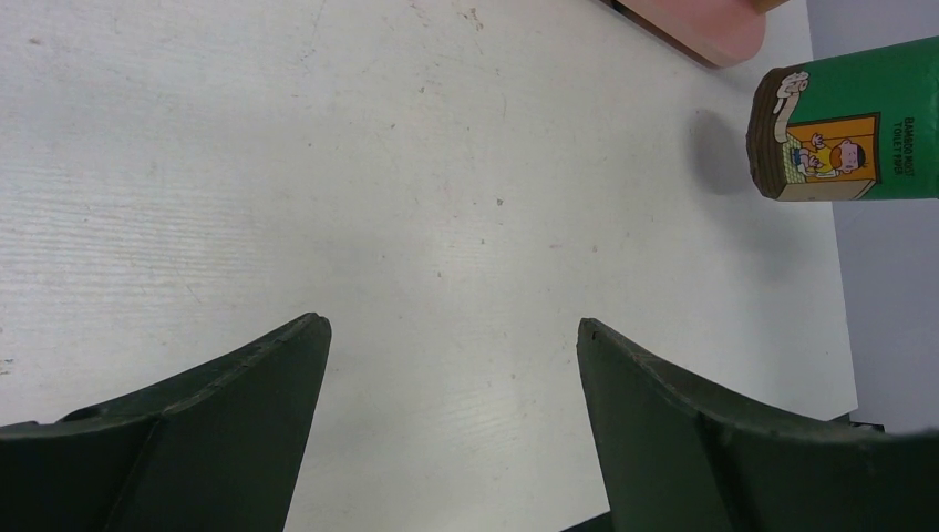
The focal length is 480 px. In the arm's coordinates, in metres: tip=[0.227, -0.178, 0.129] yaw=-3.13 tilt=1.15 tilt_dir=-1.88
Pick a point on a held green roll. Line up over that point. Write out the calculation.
Held green roll: at (847, 120)
Going straight down, the gripper lands at: (324, 335)
Error right in the image: about 0.325 m
Error up in the image: about 0.157 m
Image right, in the arm's axes = (cos(yaw), sin(yaw)) = (cos(-3.13), sin(-3.13)) = (-1.000, -0.012)
Image up, in the arm's axes = (-sin(yaw), cos(yaw)) = (0.012, -1.000)
Move = error right * image right + error up * image up = 0.325 * (-1.000, -0.012) + 0.157 * (0.012, -1.000) = (-0.323, -0.161) m
Goal = tip + move = (0.227, -0.178) + (-0.323, -0.161) = (-0.096, -0.339) m
Distance to move = sqrt((-0.323)^2 + (-0.161)^2) = 0.361 m
Lined up before moving (within 0.02 m)? 0.361 >= 0.02, so no
